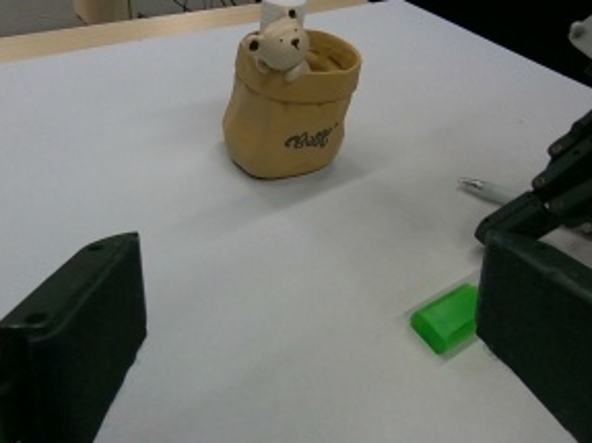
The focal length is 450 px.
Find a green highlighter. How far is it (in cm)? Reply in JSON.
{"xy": [446, 316], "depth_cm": 22.7}
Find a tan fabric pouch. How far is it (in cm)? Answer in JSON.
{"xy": [289, 110], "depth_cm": 26.9}
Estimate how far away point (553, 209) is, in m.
0.25
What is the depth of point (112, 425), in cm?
18.1
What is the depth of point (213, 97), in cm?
37.5
